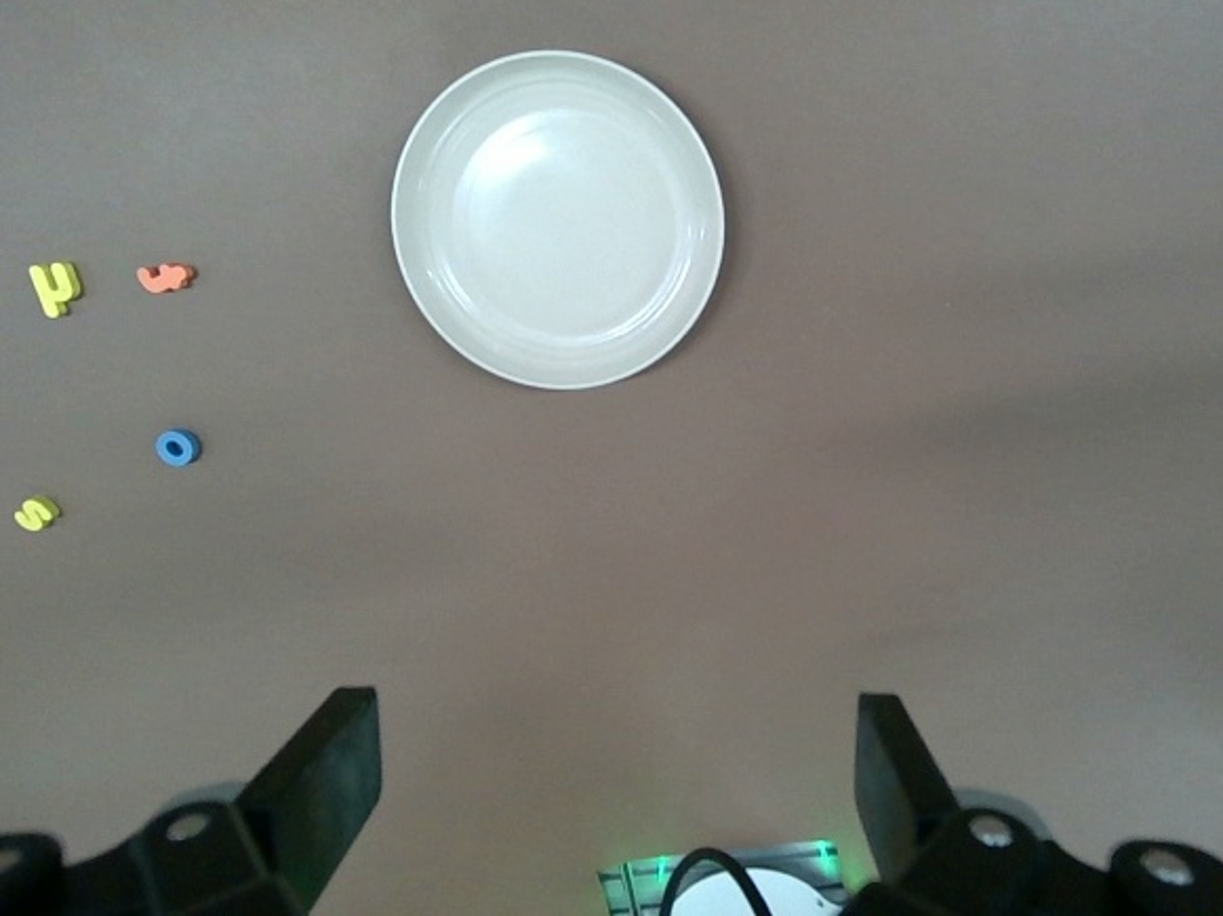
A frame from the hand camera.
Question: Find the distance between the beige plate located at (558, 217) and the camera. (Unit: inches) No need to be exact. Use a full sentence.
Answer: The estimated depth of the beige plate located at (558, 217) from the camera is 20 inches.

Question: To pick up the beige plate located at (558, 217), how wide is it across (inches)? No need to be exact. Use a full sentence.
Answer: The span of the beige plate located at (558, 217) from edge to edge is 8 inches.

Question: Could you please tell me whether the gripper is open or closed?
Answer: It is open.

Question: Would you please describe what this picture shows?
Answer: A pale round plate and a few small, colourful foam-like pieces lie on a brownish-grey surface, with two dark gripper fingers and part of a green-lit device at the bottom edge.

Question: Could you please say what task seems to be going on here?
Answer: The gripper may be about to pick up the small colourful pieces and put them on the plate, though no action is clearly under way.

